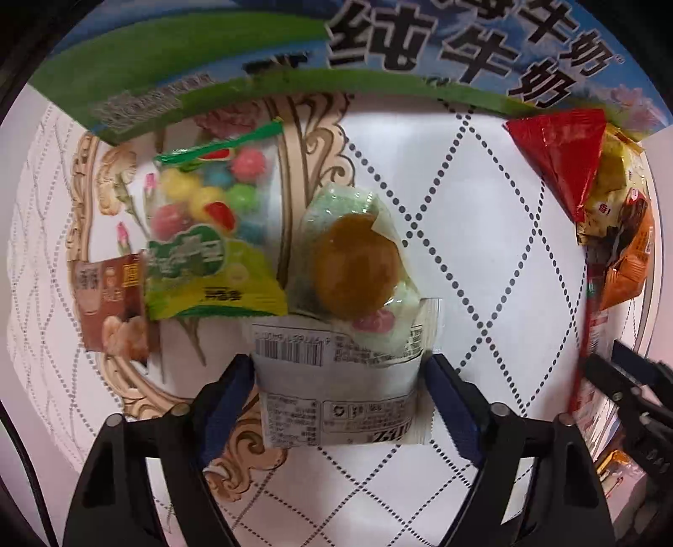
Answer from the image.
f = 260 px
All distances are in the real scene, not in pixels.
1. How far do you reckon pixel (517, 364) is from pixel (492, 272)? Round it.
6 centimeters
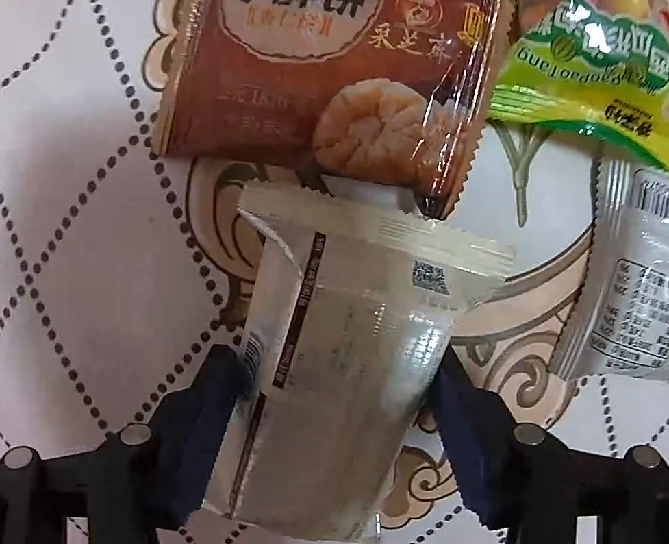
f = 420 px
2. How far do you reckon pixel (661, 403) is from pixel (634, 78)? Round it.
12 centimeters
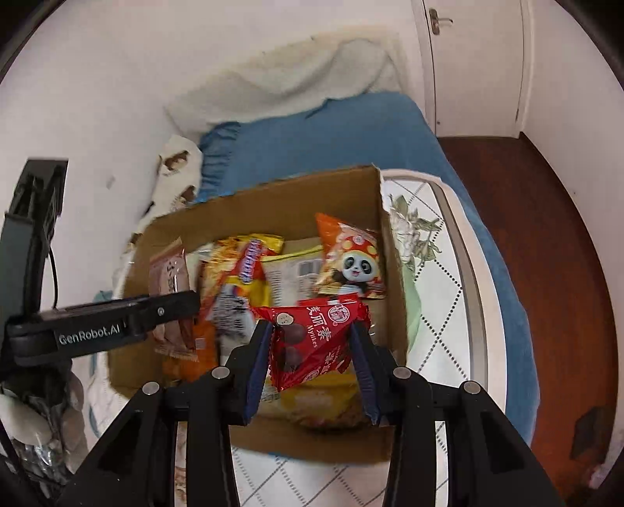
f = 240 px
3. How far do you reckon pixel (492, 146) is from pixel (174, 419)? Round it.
182 centimeters
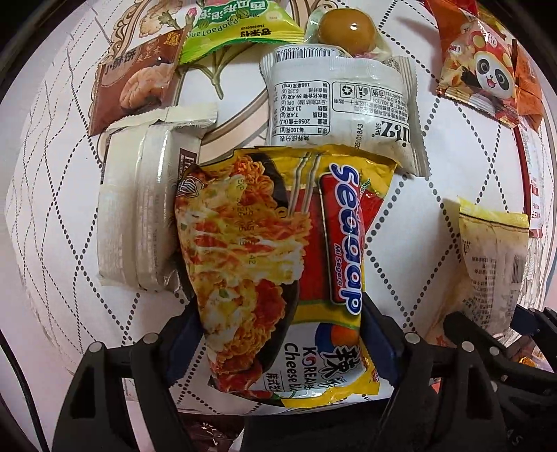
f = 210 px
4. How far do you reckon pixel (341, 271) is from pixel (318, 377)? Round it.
6 centimeters
